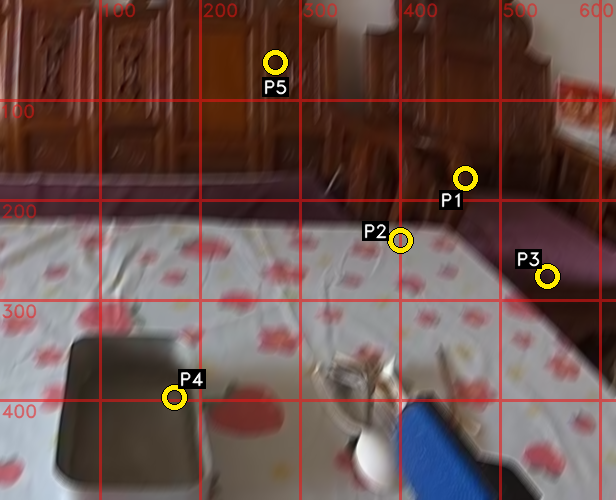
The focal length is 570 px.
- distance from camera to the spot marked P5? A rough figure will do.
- 61 inches
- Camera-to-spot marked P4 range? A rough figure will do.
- 21 inches
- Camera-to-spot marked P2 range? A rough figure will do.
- 40 inches
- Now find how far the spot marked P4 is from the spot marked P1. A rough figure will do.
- 33 inches
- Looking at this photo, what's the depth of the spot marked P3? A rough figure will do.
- 49 inches
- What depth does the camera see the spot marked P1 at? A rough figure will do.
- 46 inches
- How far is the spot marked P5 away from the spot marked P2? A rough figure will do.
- 31 inches
